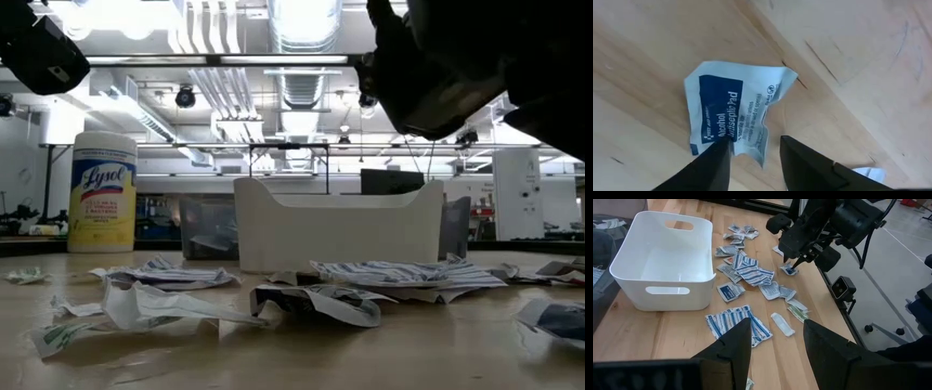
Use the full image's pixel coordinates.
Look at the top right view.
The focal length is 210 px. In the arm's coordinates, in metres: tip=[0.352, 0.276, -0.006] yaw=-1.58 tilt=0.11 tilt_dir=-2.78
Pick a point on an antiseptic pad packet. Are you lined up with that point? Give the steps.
Antiseptic pad packet: at (734, 115)
Spot straight below the gripper: (760, 147)
Offset right in the picture ≈ -0.012 m
Offset up in the picture ≈ 0.020 m
Picture right, in the arm's axes = (cos(yaw), sin(yaw)) = (cos(-1.58), sin(-1.58)) = (-0.009, -1.000)
Picture up, in the arm's axes = (-sin(yaw), cos(yaw)) = (1.000, -0.009)
Move = offset right · picture right + offset up · picture up = -0.012 · (-0.009, -1.000) + 0.020 · (1.000, -0.009) = (0.020, 0.012) m
Goal = tip + move = (0.352, 0.276) + (0.020, 0.012) = (0.372, 0.288) m
Length of the move = √(0.020² + 0.012²) = 0.023 m
Lined up (within 0.02 m)? 0.023 ≥ 0.02, so no
